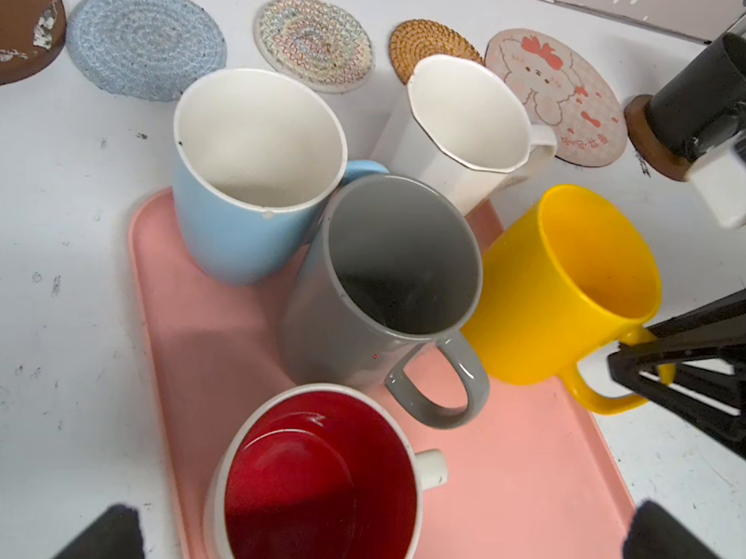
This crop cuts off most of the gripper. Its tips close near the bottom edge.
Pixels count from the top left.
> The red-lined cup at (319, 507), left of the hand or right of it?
left
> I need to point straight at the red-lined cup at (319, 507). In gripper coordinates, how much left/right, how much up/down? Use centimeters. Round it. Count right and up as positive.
[-3, -15]
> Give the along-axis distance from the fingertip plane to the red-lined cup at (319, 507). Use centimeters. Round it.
12
